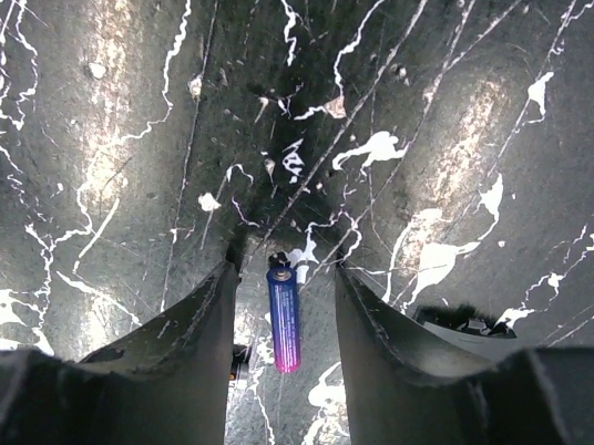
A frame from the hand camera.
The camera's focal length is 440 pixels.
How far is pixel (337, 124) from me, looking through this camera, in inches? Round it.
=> Roughly 5 in.
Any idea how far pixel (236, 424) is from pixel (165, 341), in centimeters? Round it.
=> Roughly 13 cm.
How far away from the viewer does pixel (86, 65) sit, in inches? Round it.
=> Roughly 5 in.
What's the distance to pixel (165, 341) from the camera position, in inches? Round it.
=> Roughly 3 in.
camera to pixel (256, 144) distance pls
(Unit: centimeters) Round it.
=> Roughly 13 cm.
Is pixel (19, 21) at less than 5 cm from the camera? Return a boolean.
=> False
